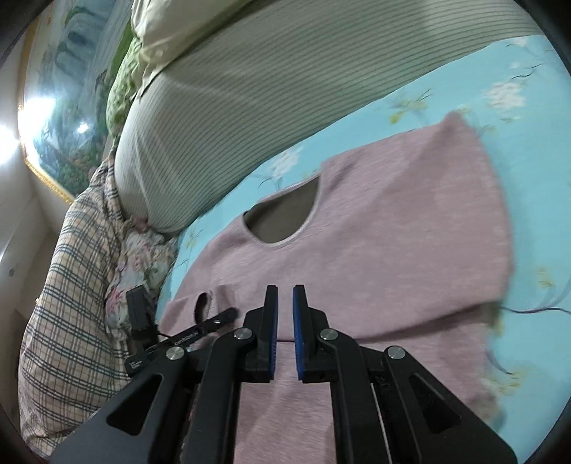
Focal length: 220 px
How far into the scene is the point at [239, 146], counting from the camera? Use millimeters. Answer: 414
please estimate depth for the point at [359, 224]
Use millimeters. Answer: 223
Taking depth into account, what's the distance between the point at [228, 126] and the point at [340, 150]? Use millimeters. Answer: 223
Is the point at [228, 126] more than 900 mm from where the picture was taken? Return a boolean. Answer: false
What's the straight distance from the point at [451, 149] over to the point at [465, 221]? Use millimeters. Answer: 84
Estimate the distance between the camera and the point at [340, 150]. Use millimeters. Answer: 306
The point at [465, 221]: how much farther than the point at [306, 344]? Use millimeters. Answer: 60
